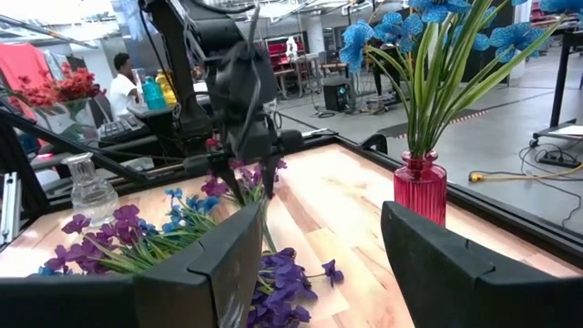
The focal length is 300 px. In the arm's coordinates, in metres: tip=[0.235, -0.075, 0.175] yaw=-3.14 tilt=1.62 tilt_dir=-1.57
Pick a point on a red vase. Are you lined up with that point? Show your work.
Red vase: at (420, 180)
Spot straight below the gripper: below the picture
Gap right in the picture ≈ 0.102 m
Gap up in the picture ≈ 0.174 m
Picture right, in the arm's axes = (cos(yaw), sin(yaw)) = (cos(-3.14), sin(-3.14)) = (-1.000, -0.002)
Picture up, in the arm's axes = (-sin(yaw), cos(yaw)) = (0.002, -1.000)
Move = gap right × picture right + gap up × picture up = 0.102 × (-1.000, -0.002) + 0.174 × (0.002, -1.000) = (-0.102, -0.174) m
New position = tip + move = (0.235, -0.075) + (-0.102, -0.174) = (0.133, -0.249) m
Distance to move = √((-0.102)² + (-0.174)²) = 0.202 m
Lined up (within 0.02 m)? 0.202 ≥ 0.02, so no
